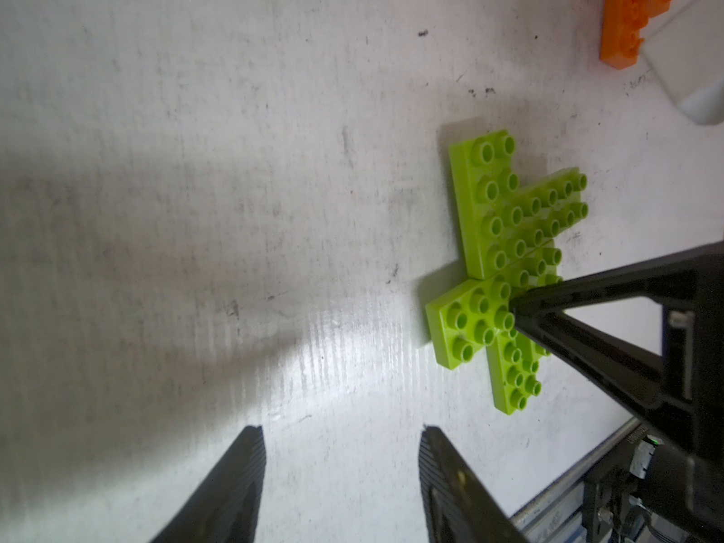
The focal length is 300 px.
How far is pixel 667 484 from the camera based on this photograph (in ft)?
1.007

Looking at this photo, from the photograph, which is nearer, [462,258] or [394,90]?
[394,90]

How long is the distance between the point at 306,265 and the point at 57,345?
81 millimetres

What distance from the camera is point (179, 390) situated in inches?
4.05

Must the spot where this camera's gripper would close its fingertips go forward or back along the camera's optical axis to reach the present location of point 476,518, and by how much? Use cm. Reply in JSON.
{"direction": "back", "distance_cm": 3.3}

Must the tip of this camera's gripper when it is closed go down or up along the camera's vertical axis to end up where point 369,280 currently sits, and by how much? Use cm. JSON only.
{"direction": "up", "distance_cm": 4.6}

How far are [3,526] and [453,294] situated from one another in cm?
17.8

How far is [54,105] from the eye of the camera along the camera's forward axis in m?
0.078

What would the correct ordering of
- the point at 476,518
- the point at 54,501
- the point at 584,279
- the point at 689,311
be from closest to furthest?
the point at 476,518 < the point at 54,501 < the point at 689,311 < the point at 584,279

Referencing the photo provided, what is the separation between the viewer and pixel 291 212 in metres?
0.117

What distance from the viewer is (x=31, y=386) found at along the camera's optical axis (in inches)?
3.21

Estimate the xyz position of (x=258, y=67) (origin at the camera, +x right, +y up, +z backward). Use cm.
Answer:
(-3.7, 6.8, -10.5)

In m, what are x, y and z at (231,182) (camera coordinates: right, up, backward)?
(-0.047, 0.029, -0.104)

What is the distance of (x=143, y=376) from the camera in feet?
0.316

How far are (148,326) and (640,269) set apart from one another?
0.190 meters

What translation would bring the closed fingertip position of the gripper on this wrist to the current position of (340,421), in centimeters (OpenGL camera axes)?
(-0.4, -1.5, -4.5)

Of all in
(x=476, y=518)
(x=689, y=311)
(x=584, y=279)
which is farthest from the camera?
(x=584, y=279)

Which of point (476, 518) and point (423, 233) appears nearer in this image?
point (476, 518)

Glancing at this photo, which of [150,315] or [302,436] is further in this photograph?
[302,436]

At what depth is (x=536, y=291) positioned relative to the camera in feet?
0.547

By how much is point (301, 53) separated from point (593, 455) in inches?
14.93

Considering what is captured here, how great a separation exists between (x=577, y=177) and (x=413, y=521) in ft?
0.692

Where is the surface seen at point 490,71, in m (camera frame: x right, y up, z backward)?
(0.068, 0.100, -0.167)

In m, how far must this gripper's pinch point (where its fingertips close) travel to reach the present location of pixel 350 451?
0.059

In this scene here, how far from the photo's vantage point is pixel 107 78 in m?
0.083

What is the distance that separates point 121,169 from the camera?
0.087 meters

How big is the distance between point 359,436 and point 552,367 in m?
0.169
